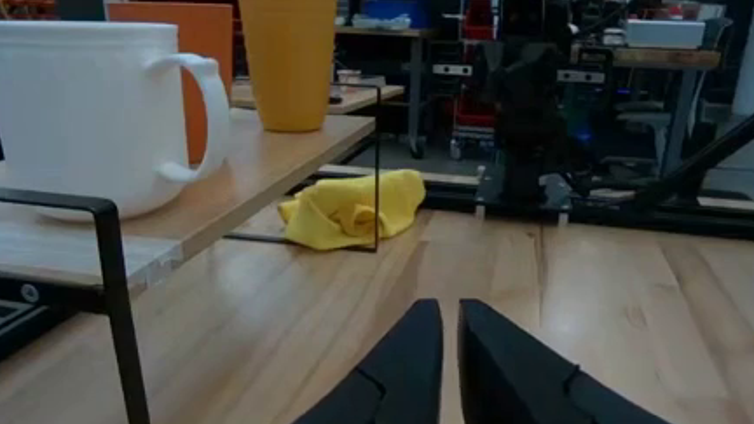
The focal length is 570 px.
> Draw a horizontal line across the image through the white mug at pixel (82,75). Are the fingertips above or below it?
below
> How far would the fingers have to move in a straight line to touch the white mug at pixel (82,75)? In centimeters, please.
21.9 cm
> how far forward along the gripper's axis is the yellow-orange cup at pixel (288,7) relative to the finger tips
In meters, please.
0.400 m
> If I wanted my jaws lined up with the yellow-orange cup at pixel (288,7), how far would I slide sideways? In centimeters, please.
left: 10.9 cm
